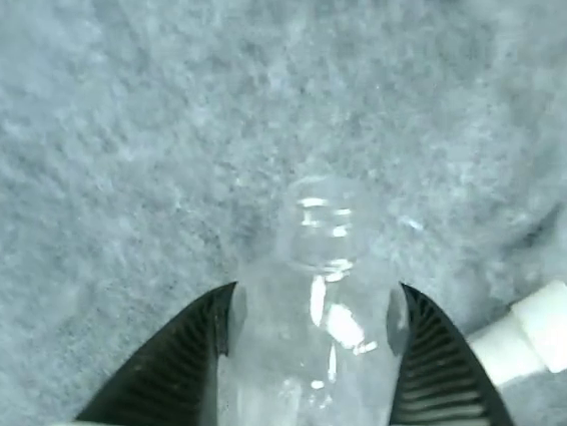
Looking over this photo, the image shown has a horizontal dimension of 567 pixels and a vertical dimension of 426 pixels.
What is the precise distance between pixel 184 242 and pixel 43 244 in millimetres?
42

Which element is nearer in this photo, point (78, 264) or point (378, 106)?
point (378, 106)

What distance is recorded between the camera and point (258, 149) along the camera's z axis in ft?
0.408

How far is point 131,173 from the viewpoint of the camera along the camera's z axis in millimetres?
129

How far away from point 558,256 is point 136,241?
12.6cm

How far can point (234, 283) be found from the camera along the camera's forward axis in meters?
0.125

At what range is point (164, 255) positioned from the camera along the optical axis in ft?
0.452

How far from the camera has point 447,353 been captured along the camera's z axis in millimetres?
96

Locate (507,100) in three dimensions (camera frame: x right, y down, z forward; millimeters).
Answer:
(59, -29, 116)

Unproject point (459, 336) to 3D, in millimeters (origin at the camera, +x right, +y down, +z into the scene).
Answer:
(40, 28, 101)

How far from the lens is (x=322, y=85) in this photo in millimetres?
117

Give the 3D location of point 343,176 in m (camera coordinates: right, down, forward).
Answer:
(0.017, -0.010, 0.126)

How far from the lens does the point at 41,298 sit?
146 millimetres

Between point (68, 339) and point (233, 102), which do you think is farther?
point (68, 339)

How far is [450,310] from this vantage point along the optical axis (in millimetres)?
141

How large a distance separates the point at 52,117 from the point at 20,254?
4.5cm

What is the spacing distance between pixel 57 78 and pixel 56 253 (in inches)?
2.03

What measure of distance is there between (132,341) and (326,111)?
0.096m

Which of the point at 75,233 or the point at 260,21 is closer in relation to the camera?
the point at 260,21

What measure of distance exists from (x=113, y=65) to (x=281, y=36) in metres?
0.044

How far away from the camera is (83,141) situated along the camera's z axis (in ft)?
0.414
